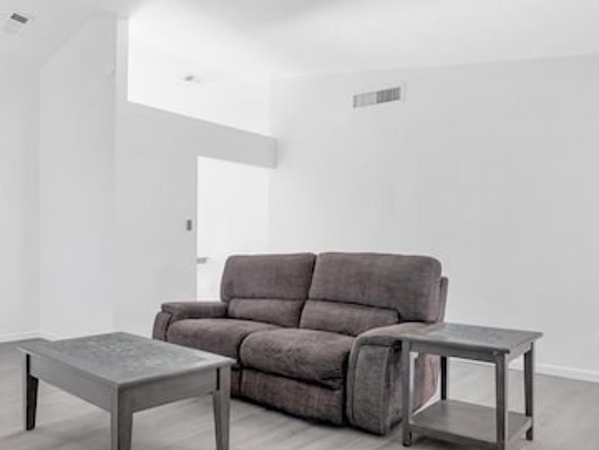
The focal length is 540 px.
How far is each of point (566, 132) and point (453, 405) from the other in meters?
2.49

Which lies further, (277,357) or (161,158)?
(161,158)

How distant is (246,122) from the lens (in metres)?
6.37

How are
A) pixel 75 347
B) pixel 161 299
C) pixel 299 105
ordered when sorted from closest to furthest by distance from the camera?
pixel 75 347 → pixel 161 299 → pixel 299 105

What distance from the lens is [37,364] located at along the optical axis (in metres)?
2.86

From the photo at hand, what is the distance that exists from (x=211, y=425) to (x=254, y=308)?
119 centimetres

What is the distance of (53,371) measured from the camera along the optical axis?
2.71m

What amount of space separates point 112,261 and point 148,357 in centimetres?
217

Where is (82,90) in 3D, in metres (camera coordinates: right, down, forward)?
(-2.02, -1.25, 5.16)

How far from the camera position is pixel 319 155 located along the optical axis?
5.74 m

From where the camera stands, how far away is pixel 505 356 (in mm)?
2495

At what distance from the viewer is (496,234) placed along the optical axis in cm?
458

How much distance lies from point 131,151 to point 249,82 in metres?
2.05

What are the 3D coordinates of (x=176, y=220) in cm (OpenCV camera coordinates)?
(-115, -4, 511)

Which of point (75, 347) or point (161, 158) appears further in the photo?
point (161, 158)

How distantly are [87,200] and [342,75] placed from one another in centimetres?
279

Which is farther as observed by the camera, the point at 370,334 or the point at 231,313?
the point at 231,313

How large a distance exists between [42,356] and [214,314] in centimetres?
154

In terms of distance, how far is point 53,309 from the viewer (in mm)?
5507

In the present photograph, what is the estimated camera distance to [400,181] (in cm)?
515

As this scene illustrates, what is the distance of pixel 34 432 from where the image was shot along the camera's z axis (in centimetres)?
298

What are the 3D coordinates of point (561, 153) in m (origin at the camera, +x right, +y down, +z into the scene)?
(2.12, -0.57, 4.29)

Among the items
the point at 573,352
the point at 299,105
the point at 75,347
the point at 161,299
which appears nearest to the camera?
the point at 75,347
